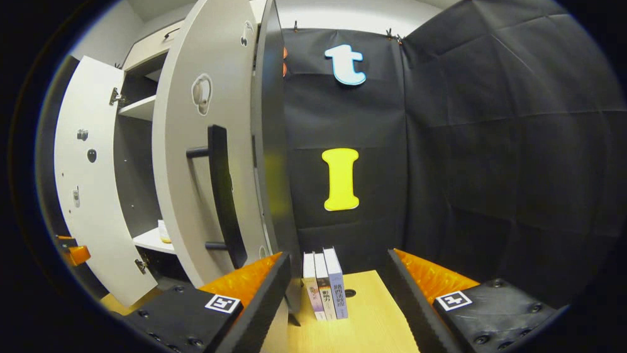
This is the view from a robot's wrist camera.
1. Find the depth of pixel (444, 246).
675 millimeters
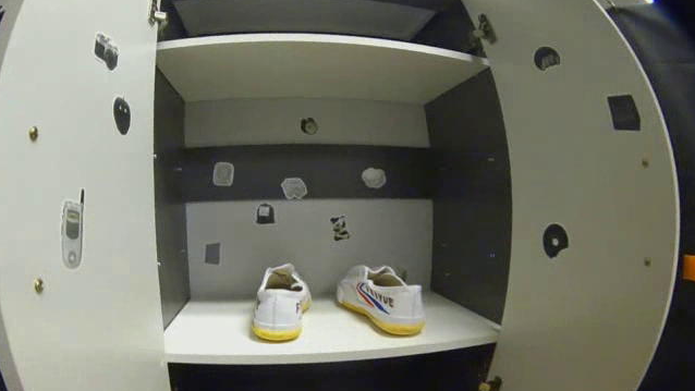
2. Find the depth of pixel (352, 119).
681 millimeters
